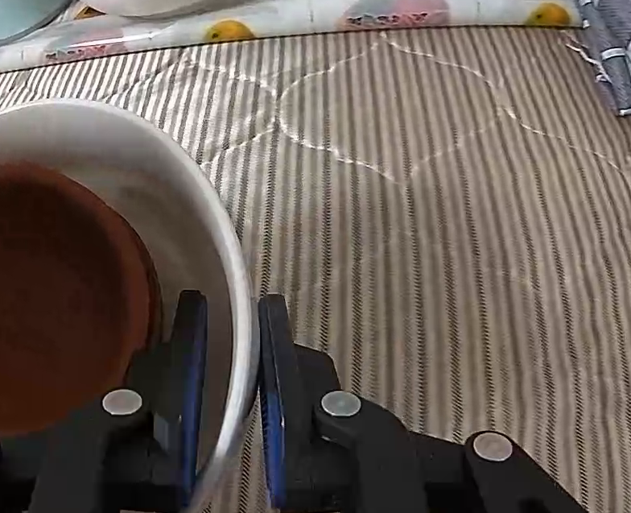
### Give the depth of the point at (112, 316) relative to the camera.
Roughly 11.3 centimetres from the viewpoint.

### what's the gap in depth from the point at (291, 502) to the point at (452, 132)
About 22.1 centimetres.

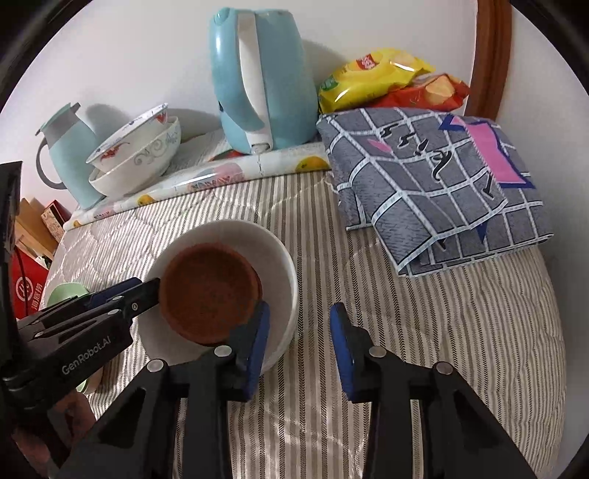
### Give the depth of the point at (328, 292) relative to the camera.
Roughly 18.8 centimetres from the viewpoint.

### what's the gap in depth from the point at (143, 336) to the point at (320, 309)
About 5.9 centimetres.

